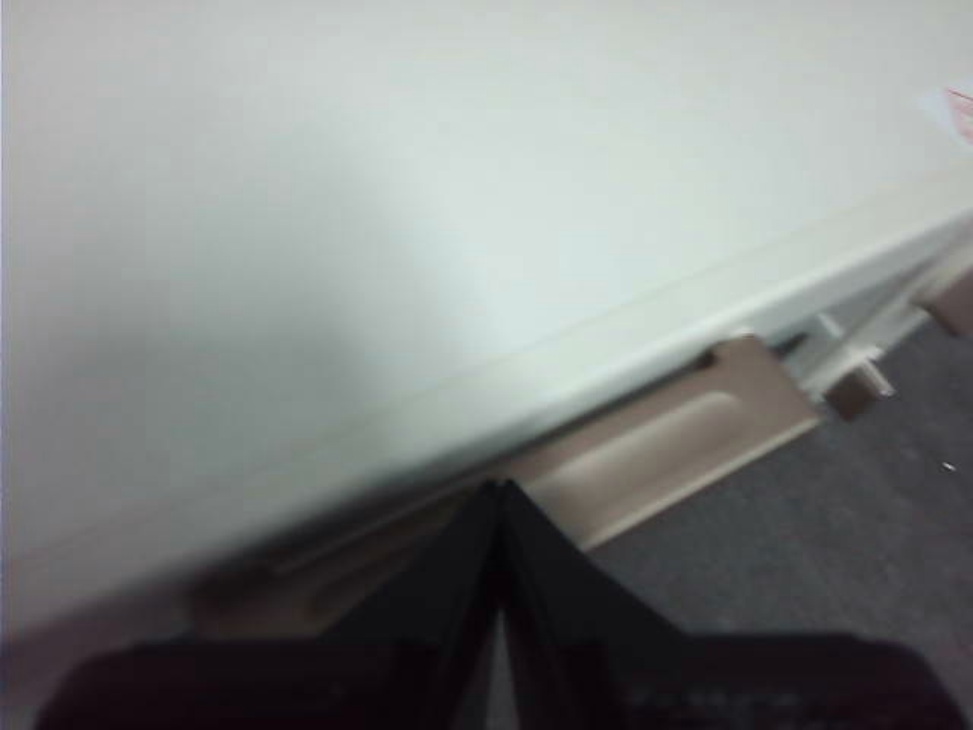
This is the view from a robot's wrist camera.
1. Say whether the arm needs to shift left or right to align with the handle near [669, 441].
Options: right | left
right
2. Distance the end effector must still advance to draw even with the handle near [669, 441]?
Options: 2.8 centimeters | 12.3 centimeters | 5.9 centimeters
2.8 centimeters
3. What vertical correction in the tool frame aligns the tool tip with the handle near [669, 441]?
0.4 centimeters up
